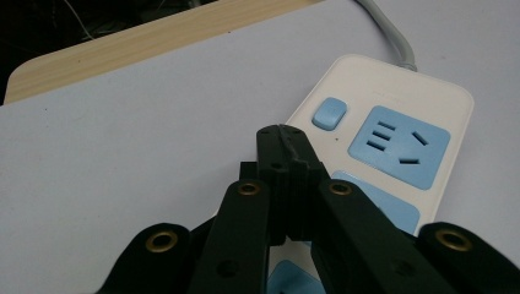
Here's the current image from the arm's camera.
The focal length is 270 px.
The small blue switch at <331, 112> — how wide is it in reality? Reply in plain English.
0.012 meters or so.

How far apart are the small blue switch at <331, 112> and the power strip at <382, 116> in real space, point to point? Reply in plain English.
0.023 meters

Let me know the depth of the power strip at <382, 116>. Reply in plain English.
Approximately 0.123 meters.

